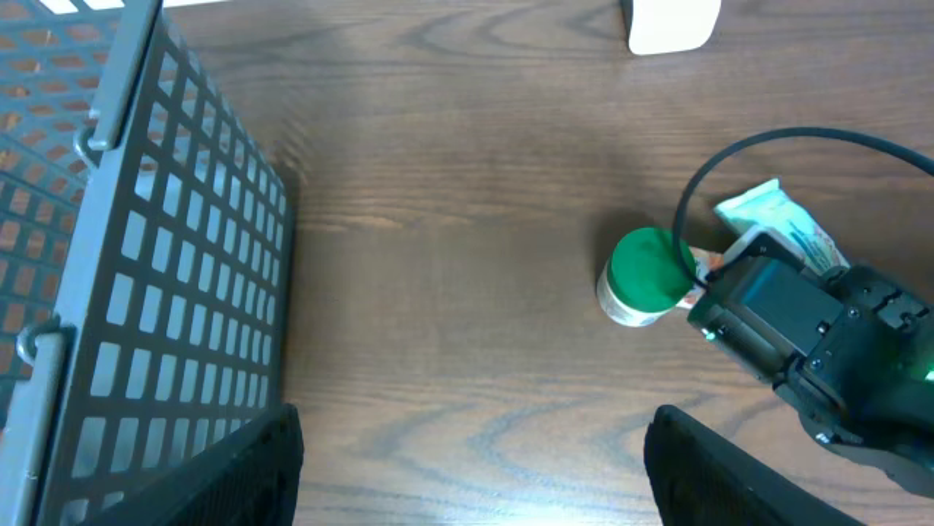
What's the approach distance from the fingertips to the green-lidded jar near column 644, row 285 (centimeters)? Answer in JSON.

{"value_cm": 25.1}

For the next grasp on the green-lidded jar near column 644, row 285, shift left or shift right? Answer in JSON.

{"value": "right"}

